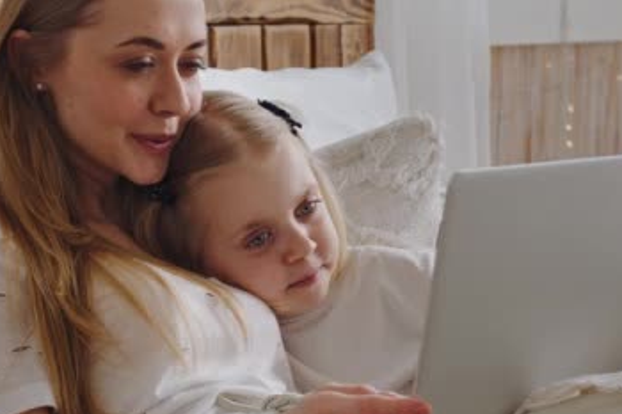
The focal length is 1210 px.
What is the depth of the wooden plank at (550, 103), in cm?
261.9
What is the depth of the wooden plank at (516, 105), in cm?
256.2
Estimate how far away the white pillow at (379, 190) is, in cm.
160.4
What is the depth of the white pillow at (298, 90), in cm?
187.5
